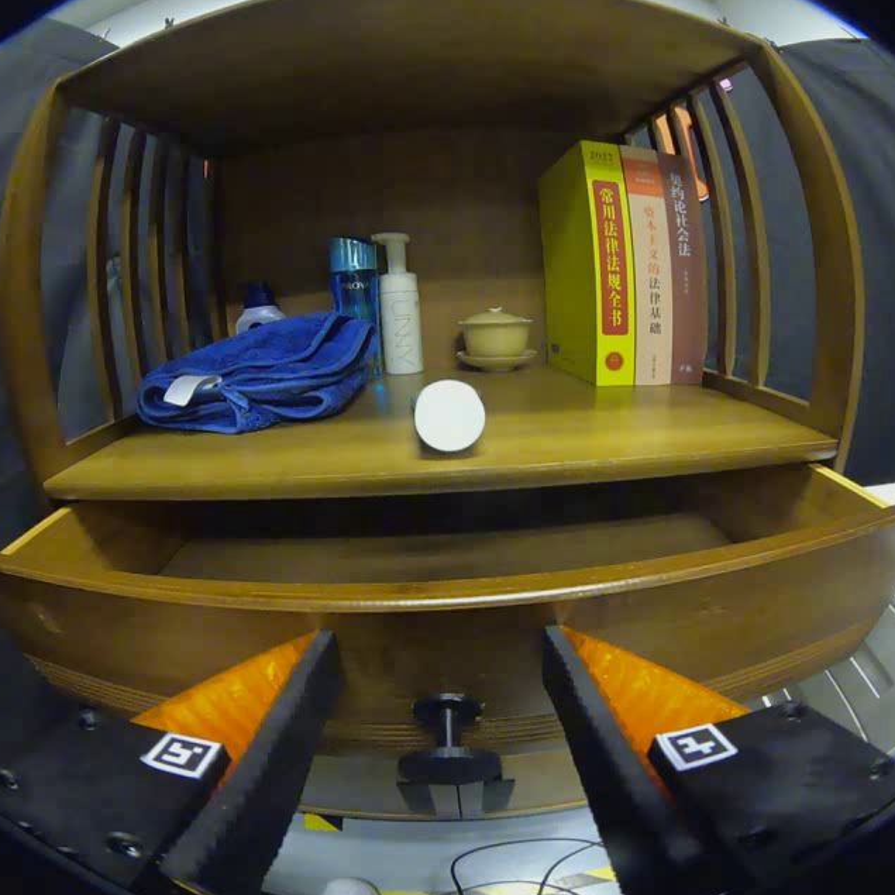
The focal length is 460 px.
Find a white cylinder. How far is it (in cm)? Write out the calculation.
Pixel: (450, 415)
Opposite edges: (413, 418), (485, 418)
Span in pixels = 485 − 413 = 72 px
Real span ≈ 3.8 cm
Depth = focal length × real span ÷ span in pixels = 460 × 3.8 ÷ 72 = 24.3 cm
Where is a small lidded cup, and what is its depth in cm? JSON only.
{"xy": [495, 336], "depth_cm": 48.4}
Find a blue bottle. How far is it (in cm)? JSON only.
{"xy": [354, 276], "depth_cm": 46.8}
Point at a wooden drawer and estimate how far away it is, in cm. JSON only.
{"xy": [457, 599], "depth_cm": 13.8}
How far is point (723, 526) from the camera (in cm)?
35.5
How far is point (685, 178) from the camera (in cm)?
33.2
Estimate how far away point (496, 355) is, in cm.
49.8
